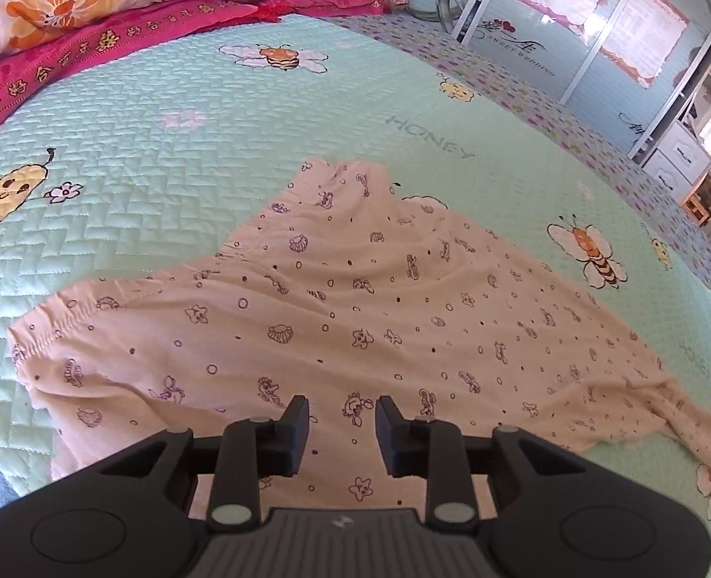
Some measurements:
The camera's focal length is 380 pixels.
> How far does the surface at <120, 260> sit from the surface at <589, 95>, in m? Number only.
2.396
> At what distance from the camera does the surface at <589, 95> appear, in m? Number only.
1.679
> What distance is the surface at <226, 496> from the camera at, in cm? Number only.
6.2
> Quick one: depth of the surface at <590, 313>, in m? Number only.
0.352
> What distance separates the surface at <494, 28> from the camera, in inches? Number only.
66.5
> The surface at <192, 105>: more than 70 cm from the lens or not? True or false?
false
